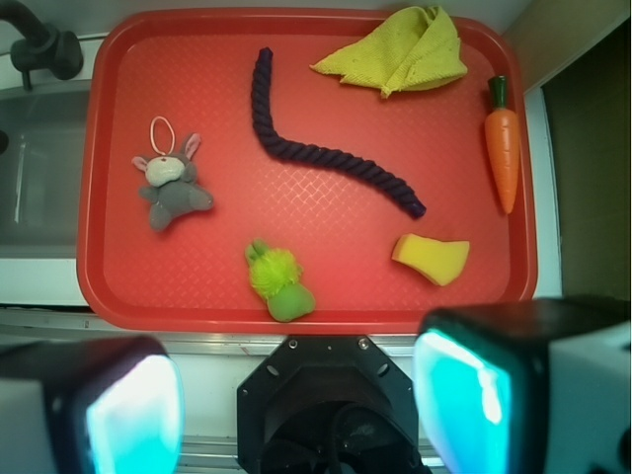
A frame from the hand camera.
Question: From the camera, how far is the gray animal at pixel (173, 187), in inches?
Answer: Around 10.2 inches.

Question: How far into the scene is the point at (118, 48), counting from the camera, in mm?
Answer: 295 millimetres, roughly.

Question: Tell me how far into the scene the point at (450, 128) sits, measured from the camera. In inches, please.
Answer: Its depth is about 12.0 inches.

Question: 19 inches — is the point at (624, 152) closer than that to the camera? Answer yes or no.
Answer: Yes.

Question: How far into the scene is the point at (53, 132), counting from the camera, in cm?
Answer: The camera is 30.3 centimetres from the point at (53, 132).

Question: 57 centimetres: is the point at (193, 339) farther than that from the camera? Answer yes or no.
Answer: No.

